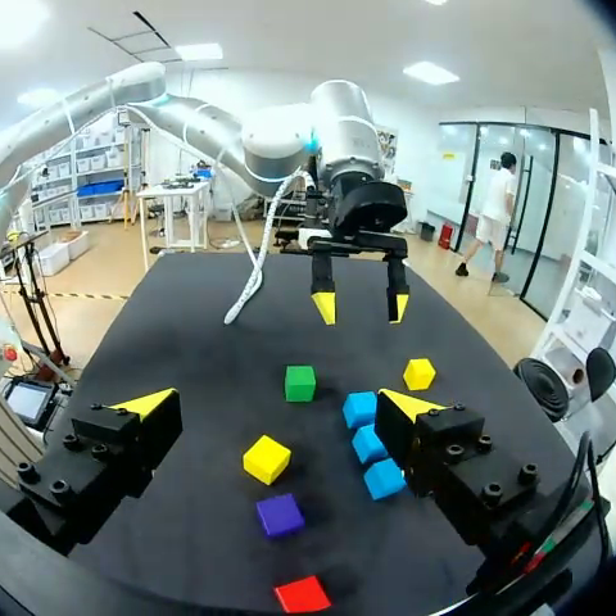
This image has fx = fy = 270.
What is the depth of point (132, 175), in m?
3.429
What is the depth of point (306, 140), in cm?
30.1
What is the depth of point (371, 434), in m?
0.228
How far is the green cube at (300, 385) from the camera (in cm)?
30.9
